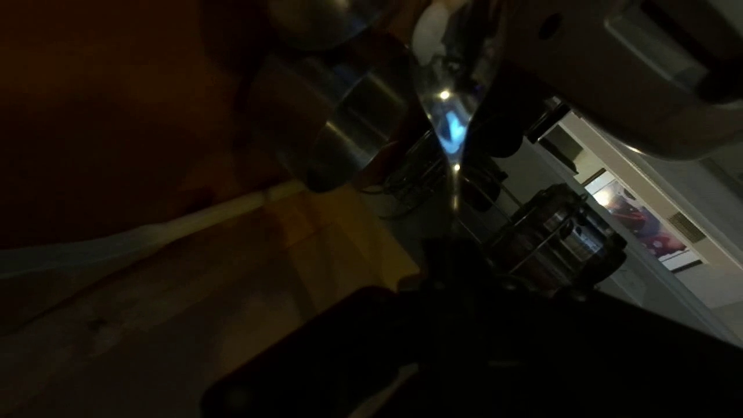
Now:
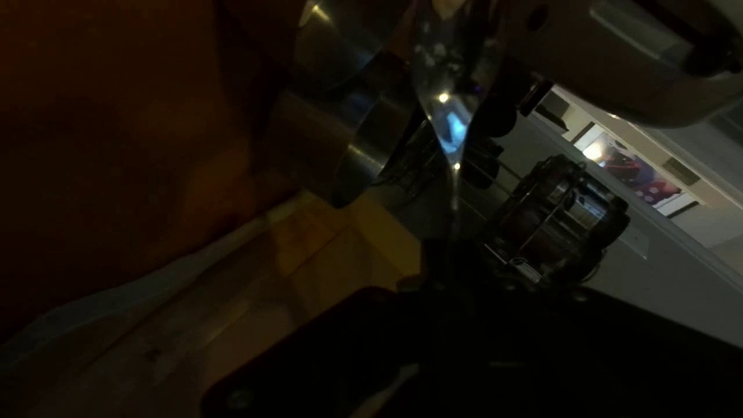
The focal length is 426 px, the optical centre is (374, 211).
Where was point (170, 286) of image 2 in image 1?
[129, 253]
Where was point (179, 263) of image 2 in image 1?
[143, 231]
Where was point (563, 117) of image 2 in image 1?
[574, 160]
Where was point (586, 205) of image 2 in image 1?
[582, 237]
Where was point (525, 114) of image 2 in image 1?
[531, 140]
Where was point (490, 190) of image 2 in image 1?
[488, 214]
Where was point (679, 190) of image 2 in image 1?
[683, 247]
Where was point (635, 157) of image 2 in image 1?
[642, 208]
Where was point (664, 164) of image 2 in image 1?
[670, 217]
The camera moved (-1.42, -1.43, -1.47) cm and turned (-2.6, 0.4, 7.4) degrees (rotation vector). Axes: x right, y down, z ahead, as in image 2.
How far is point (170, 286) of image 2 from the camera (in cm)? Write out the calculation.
Same point in image 1: (129, 253)
Lens distortion: small
With the camera's turn undone = (129, 253) rotated by (2.6, -0.4, -7.4) degrees = (133, 265)
Disparity in x = 133 − 170 = -37 px
Pixels from centre = 133 − 374 = -241 px
Depth = (focal length × move right − pixels from centre × move ahead) ÷ disparity = (426 × (-1.42) − (-241) × (-1.47)) ÷ (-37) = (-604.92 − 354.27) ÷ (-37) = -959.19 ÷ (-37) = 25.9 cm
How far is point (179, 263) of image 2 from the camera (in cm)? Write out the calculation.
Same point in image 1: (143, 231)
Lens distortion: small
With the camera's turn undone = (143, 231) rotated by (2.6, -0.4, -7.4) degrees = (143, 242)
Disparity in x = 143 − 179 = -36 px
Pixels from centre = 143 − 374 = -231 px
Depth = (focal length × move right − pixels from centre × move ahead) ÷ disparity = (426 × (-1.42) − (-231) × (-1.47)) ÷ (-36) = (-604.92 − 339.57) ÷ (-36) = -944.49 ÷ (-36) = 26.2 cm
